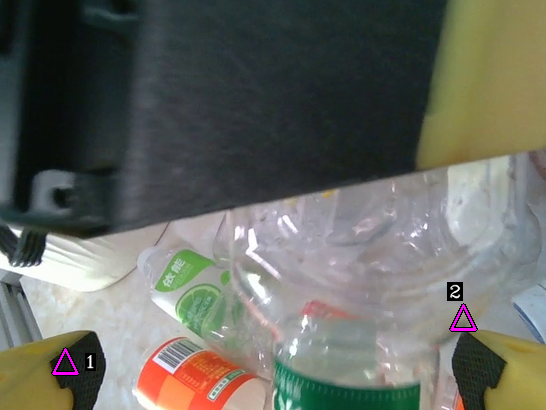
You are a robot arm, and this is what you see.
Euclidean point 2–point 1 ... 23 cm
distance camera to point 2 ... 23 cm
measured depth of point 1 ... 8 cm
